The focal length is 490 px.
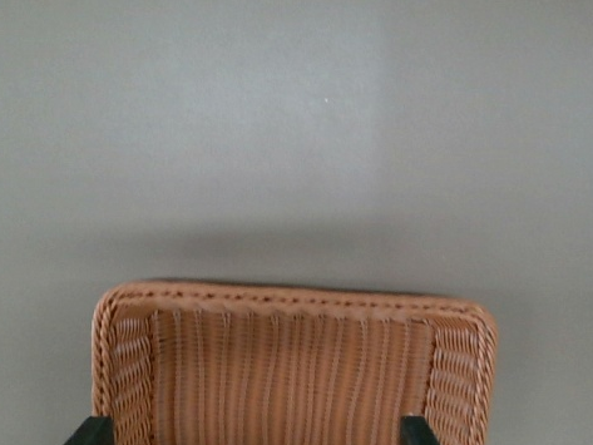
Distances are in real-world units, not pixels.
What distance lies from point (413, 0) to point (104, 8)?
0.874ft

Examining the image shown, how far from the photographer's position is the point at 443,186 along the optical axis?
458mm

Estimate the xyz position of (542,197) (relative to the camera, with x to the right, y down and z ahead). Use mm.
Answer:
(234, -23, 466)

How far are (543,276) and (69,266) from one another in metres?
0.453

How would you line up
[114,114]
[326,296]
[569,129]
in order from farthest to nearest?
[569,129]
[114,114]
[326,296]

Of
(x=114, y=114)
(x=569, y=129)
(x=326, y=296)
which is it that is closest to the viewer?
(x=326, y=296)

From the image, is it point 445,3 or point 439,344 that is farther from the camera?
point 439,344

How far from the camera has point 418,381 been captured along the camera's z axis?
0.476m

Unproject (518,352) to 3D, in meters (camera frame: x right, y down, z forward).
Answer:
(0.223, 0.132, 0.486)

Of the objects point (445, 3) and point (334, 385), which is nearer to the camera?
point (445, 3)

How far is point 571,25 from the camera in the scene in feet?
1.467

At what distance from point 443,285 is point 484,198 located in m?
0.091

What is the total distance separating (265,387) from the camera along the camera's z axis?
465 mm

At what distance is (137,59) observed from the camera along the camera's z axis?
42.3 cm

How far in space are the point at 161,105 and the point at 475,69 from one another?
0.931 ft

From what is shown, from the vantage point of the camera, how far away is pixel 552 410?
1.629ft

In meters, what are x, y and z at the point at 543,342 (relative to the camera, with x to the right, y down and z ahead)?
(0.249, 0.122, 0.486)

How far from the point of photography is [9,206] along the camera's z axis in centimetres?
43.1

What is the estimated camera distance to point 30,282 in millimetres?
440

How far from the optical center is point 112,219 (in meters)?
0.439

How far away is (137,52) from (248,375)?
0.311 meters

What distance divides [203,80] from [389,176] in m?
0.187
